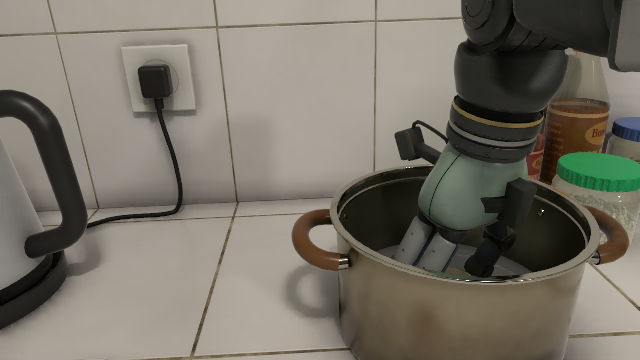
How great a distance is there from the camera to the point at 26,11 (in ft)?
1.811

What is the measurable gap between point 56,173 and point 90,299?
133 millimetres

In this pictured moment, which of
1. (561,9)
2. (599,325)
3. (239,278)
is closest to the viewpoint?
(561,9)

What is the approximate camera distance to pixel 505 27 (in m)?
0.252

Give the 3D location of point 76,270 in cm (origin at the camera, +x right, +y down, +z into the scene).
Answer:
(-27.1, 10.1, 50.4)

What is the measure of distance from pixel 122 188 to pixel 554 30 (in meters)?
0.589

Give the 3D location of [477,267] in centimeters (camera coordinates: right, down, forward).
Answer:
(13.9, 7.7, 40.0)

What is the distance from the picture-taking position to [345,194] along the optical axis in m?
0.402

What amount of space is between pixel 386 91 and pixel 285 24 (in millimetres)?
158

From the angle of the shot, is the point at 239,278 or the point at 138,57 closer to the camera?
the point at 239,278

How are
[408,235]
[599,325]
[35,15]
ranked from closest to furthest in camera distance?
1. [408,235]
2. [599,325]
3. [35,15]

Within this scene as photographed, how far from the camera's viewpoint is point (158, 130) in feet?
2.017

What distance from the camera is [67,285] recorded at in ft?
1.567

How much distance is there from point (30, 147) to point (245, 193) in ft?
0.971

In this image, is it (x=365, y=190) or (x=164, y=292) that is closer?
(x=365, y=190)

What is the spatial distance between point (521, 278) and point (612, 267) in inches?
10.81

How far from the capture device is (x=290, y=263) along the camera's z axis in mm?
502

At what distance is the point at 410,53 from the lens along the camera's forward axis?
589 mm

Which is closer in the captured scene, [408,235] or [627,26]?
[627,26]

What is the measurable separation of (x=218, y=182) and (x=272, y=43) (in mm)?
209

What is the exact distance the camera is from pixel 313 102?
60.8 cm

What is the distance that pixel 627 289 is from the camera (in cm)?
43.9

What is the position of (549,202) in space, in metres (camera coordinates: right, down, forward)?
(0.199, 0.020, 0.393)
